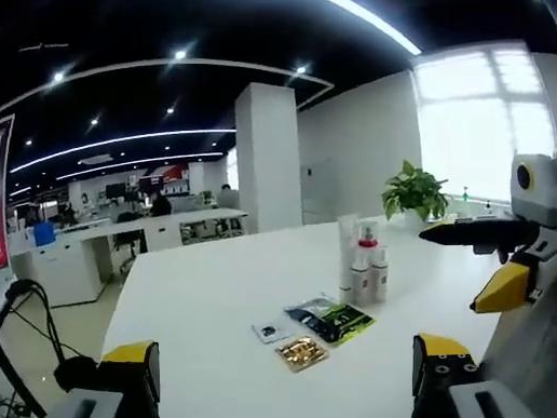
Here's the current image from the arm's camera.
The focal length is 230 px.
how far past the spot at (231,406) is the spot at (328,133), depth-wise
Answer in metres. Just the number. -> 3.24
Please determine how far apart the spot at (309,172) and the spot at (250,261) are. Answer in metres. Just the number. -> 3.26
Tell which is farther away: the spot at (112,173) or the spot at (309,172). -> spot at (112,173)
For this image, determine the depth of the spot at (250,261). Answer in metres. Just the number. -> 0.77
